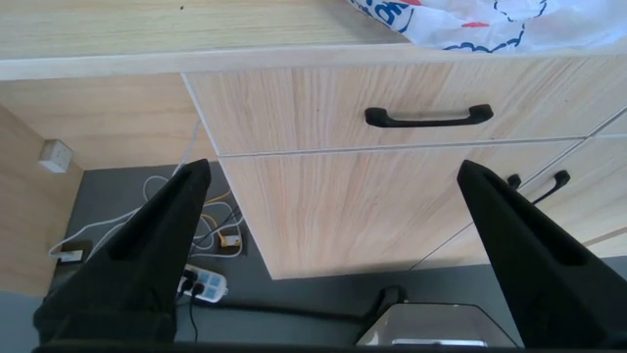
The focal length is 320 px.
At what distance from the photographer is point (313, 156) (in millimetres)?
370

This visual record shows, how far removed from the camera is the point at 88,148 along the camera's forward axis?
1.03 metres

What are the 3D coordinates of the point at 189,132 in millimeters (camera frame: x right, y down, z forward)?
(-380, -147, 1006)

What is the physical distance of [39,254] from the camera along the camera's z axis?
3.096 feet

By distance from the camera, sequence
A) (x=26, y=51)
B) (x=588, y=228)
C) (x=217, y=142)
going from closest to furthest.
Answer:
1. (x=26, y=51)
2. (x=217, y=142)
3. (x=588, y=228)

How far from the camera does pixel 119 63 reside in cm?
22.8

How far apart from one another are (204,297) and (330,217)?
24.45 inches

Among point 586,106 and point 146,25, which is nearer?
point 146,25

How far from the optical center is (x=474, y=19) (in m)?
0.20

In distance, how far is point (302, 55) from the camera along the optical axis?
0.782 feet

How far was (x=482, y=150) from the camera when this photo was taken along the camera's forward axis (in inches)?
15.68

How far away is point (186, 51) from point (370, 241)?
1.891 ft

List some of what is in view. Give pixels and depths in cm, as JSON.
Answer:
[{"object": "black drawer handle", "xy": [429, 123], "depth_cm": 30.9}]

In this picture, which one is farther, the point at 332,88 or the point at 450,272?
the point at 450,272

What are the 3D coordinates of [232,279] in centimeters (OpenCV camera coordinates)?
(-24.7, 31.2, 101.0)

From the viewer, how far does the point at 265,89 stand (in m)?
0.27

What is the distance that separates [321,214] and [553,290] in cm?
45.6

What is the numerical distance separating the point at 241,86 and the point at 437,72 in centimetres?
16.4
